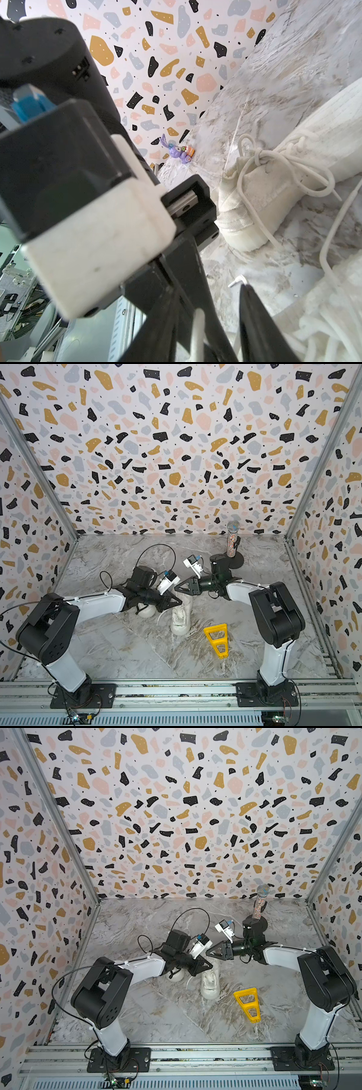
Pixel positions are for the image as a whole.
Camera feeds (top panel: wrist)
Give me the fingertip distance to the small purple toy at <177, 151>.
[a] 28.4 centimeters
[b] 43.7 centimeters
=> b
